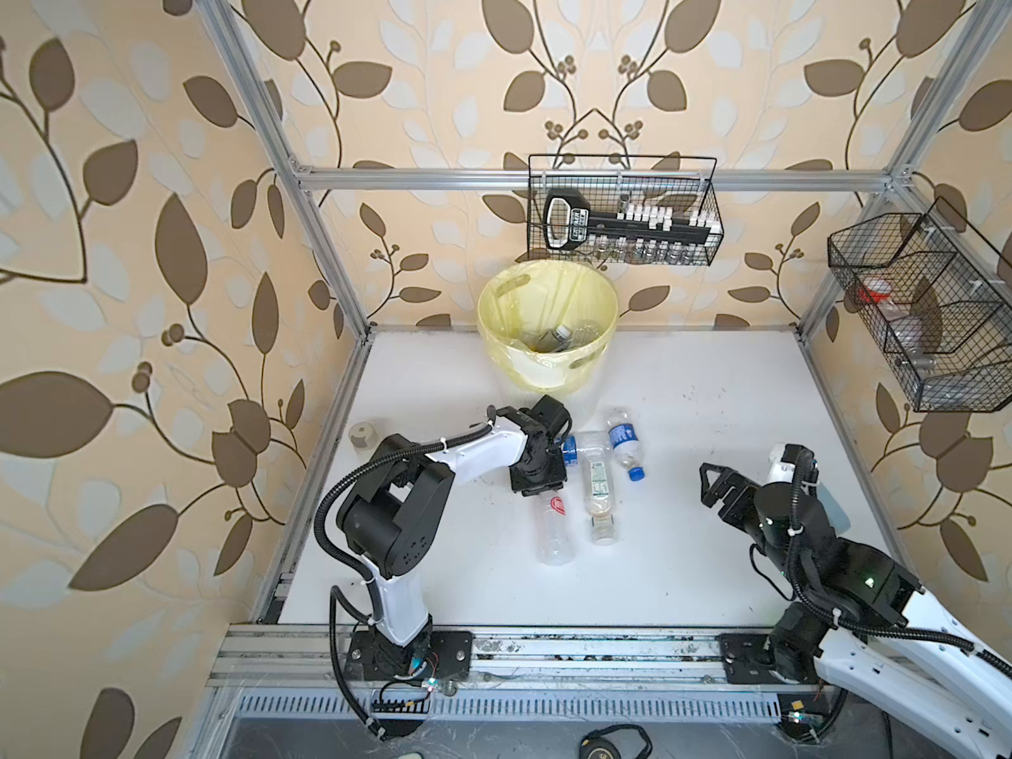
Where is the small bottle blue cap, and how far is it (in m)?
(624, 439), 0.955 m
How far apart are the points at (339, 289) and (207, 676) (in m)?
0.80
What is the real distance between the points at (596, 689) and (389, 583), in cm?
41.9
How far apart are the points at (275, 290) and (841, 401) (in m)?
1.28
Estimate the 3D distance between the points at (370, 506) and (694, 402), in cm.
78.4
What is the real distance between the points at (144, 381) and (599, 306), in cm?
73.0
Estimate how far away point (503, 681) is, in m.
0.73
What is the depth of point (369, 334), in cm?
125.9
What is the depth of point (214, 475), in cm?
75.2
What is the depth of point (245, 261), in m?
0.82
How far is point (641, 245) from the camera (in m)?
0.89
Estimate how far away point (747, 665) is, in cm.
73.3
